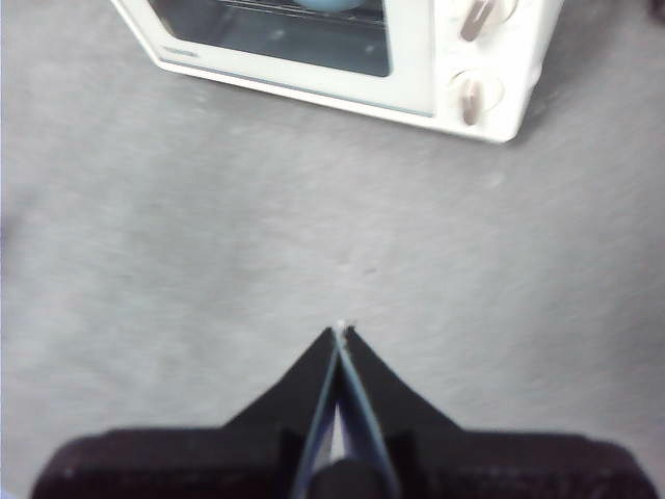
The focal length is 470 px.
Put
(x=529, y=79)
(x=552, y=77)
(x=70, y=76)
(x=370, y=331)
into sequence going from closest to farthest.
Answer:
(x=529, y=79), (x=370, y=331), (x=552, y=77), (x=70, y=76)

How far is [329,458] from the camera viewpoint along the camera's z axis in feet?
0.39

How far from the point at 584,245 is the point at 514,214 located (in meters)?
0.06

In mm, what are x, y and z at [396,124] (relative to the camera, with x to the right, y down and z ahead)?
(52, -117, 442)

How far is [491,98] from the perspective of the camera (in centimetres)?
33.8

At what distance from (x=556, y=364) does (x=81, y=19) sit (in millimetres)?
669

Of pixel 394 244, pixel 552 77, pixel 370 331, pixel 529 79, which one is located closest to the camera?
pixel 529 79

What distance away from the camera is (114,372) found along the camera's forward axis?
0.39 m

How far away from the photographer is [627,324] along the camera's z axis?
1.086ft

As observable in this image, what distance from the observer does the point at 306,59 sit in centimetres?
39.5

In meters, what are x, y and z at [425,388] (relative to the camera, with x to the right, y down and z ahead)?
(0.061, 0.101, 0.338)

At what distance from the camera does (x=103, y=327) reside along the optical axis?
0.41 m

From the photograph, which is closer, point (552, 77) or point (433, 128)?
point (433, 128)

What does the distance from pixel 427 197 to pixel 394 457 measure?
350 millimetres

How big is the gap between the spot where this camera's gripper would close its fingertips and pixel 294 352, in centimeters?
24.3

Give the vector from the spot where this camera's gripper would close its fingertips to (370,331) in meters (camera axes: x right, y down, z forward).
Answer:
(0.023, 0.039, 0.230)

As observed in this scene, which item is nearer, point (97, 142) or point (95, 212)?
point (95, 212)

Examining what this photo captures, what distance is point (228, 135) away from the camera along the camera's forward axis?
0.47 meters

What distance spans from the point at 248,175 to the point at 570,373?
0.32 m

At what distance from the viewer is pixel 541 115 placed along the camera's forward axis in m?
0.42

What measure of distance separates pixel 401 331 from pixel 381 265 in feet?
0.19

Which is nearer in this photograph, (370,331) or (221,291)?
(370,331)

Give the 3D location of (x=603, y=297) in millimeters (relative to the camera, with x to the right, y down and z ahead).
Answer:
(190, 36, 342)

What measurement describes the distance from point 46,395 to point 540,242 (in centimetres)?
41.9

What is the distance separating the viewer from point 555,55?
17.46 inches

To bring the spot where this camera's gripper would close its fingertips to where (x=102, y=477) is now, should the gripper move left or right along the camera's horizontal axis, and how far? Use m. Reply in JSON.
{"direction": "left", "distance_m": 0.026}

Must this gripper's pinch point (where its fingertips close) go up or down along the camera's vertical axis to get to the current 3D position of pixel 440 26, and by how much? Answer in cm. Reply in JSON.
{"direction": "up", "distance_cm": 16.8}
